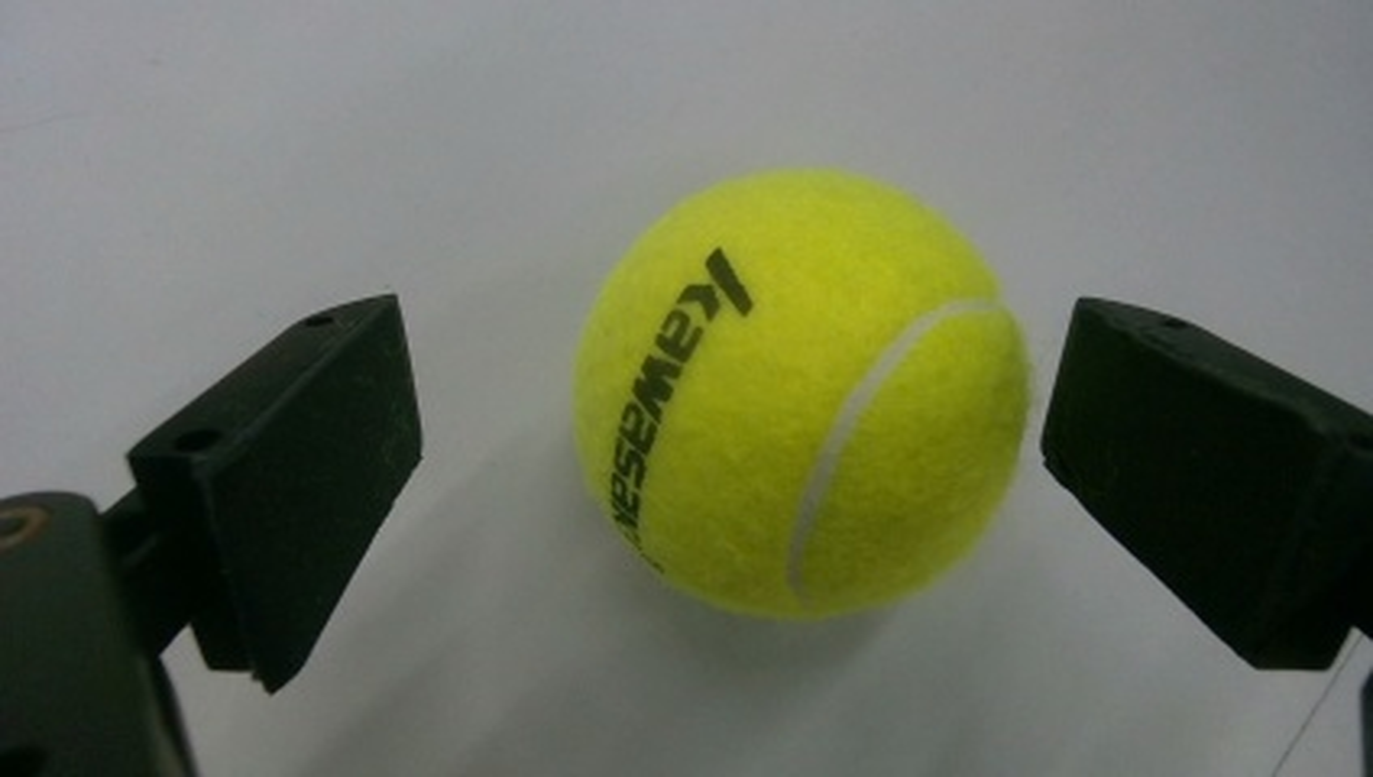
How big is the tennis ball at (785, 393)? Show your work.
True size ≈ 5.8 cm
Edge pixels: (574, 393), (1024, 393)
Apparent size = 1024 − 574 = 450 px
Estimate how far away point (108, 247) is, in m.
0.14
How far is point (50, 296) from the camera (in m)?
0.13
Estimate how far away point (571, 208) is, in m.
0.15
